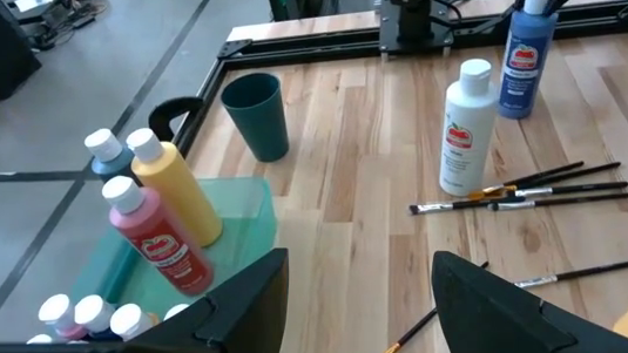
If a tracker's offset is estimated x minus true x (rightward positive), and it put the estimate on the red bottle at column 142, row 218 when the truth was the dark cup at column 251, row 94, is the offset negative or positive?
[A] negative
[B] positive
A

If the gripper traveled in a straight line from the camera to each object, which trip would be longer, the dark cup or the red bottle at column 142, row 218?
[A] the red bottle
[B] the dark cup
B

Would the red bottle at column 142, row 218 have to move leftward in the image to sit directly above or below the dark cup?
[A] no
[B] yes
A

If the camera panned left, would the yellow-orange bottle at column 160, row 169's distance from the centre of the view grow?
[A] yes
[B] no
B

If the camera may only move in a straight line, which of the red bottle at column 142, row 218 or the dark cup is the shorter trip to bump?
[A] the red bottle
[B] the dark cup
A

